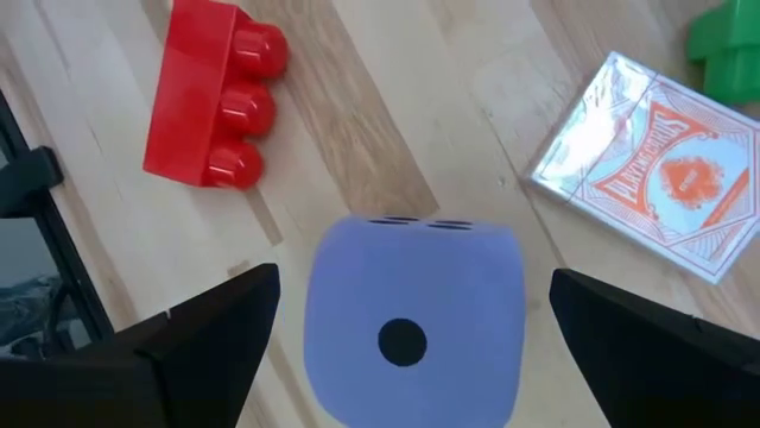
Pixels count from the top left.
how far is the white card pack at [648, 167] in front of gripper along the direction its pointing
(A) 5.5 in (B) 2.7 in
B
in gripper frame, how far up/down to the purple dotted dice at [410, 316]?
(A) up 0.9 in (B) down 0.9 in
B
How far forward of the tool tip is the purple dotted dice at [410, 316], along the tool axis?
0.6 in.
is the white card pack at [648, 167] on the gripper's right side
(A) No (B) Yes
B
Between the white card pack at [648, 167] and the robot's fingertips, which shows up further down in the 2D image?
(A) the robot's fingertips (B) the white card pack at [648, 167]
A
